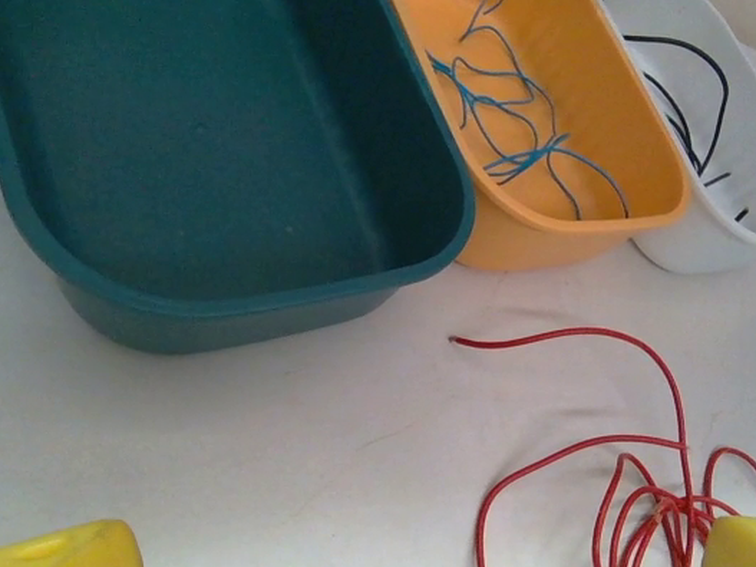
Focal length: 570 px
1. I want a half-size crop that excludes the part of the orange bin located at [568, 45]. Which half do I discard, right or left?
A. left
B. right
B.
2. Of the right or left border of the picture, which does the teal bin located at [230, 170] sit away from?
A. right
B. left
A.
3. Pulling the teal bin located at [230, 170] toward the side edge of the photo it's closest to: left or right?
A. right
B. left
B.
